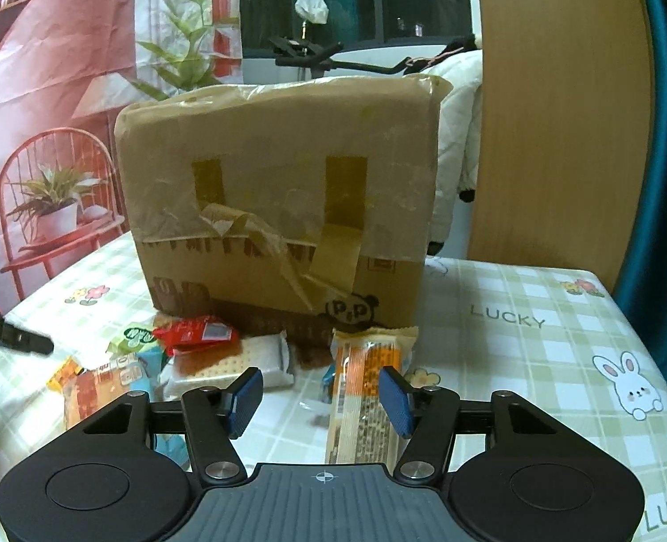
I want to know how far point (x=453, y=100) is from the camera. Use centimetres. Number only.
64.2
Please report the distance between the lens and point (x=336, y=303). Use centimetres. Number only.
26.1
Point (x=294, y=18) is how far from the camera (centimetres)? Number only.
146.1
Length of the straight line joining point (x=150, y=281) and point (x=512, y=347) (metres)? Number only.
0.380
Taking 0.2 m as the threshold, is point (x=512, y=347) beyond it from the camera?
yes
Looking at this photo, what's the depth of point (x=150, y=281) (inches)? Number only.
12.7
